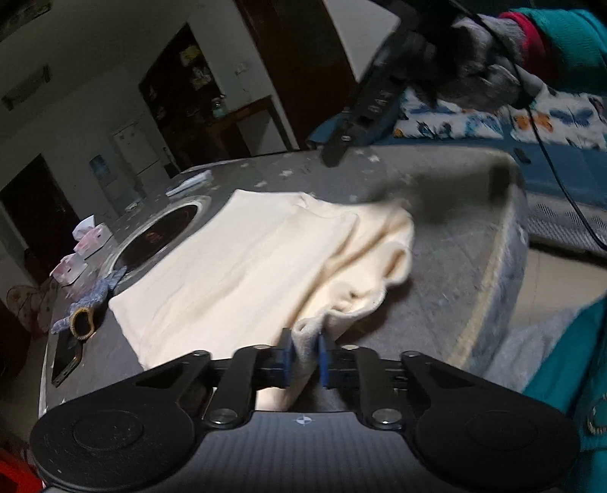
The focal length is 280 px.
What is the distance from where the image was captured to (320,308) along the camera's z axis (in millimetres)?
196

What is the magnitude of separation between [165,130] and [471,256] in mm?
5276

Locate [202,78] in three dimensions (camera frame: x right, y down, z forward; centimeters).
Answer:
(-126.9, -233.3, 274.6)

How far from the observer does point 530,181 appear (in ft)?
2.323

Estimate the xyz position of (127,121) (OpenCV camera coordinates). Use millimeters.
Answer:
(-3052, -2496, 3636)

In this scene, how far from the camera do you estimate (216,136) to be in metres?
2.097

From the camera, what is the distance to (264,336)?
0.620 feet

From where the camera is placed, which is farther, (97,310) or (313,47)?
(313,47)

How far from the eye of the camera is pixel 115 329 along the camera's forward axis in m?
0.310

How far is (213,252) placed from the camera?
34.5 centimetres

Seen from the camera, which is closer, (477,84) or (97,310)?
(477,84)

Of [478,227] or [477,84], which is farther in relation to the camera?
[478,227]

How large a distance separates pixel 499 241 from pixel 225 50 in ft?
10.369

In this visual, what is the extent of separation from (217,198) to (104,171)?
4689 millimetres

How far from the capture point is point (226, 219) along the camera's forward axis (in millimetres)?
407

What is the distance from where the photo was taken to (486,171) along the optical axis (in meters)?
0.276

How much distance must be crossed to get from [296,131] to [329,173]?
7.784 feet

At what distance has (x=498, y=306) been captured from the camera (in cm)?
16.2

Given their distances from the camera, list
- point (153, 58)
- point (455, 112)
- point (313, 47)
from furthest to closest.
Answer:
point (153, 58), point (313, 47), point (455, 112)

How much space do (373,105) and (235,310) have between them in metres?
0.191

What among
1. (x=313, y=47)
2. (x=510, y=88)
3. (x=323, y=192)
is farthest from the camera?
(x=313, y=47)

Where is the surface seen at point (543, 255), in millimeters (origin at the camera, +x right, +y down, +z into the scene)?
(1010, -49, 877)

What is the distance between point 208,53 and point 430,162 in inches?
128.61
